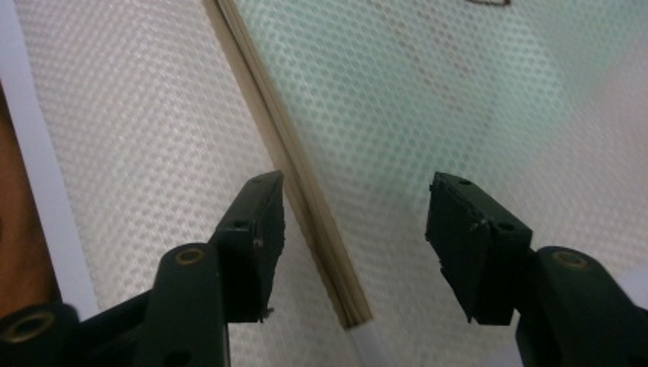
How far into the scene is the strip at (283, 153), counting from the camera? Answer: 14.1 centimeters.
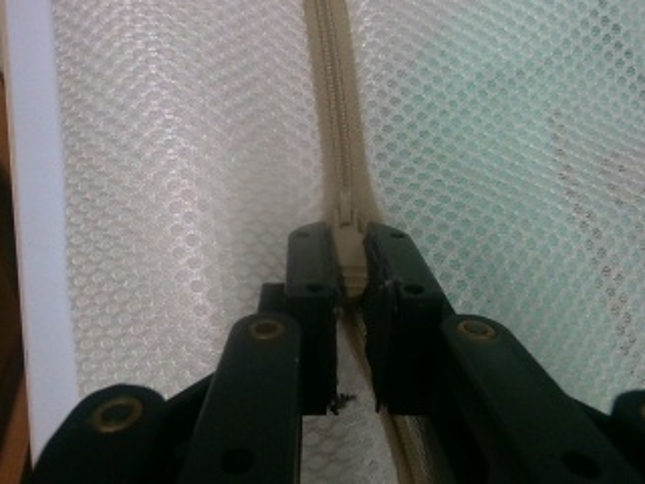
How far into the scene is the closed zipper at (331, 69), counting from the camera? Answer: 12.4 centimeters.
